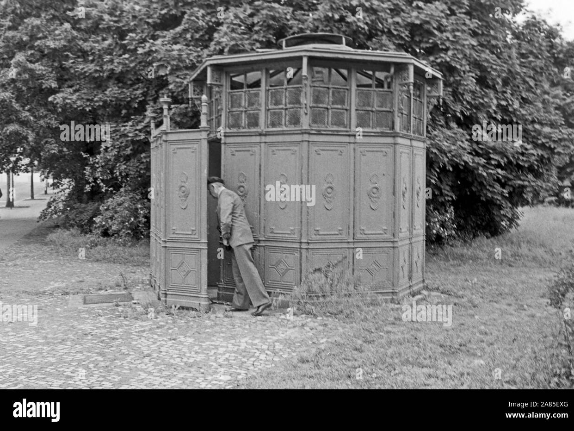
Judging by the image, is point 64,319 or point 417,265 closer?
point 64,319

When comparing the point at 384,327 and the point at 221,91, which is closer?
the point at 384,327

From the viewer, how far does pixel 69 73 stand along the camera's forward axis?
19973 millimetres

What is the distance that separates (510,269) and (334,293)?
7.18 meters

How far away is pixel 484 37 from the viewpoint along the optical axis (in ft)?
59.1

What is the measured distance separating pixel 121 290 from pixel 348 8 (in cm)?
917

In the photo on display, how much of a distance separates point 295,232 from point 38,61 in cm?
1312

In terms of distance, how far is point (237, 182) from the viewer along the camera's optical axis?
11223 millimetres

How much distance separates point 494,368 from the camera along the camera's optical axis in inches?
282

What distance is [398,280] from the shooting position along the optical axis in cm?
1138

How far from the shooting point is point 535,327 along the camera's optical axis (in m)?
9.36

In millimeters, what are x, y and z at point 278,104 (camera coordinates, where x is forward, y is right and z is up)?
(11001, -140, 1870)

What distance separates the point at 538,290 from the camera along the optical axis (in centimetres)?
1312

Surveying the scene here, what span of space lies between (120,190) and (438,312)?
11.4m

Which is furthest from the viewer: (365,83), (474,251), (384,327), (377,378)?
(474,251)

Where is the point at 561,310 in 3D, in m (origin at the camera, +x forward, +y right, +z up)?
(7.61, 3.21, -1.11)

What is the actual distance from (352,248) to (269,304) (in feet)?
5.60

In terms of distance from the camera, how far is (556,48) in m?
20.8

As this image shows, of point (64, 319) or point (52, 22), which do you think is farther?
point (52, 22)

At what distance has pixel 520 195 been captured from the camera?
63.2 ft

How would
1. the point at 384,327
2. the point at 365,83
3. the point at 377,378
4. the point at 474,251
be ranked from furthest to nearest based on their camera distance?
the point at 474,251, the point at 365,83, the point at 384,327, the point at 377,378

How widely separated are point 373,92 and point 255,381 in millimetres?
6063

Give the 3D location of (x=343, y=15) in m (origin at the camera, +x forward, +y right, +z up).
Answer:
(16.40, 1.43, 5.02)
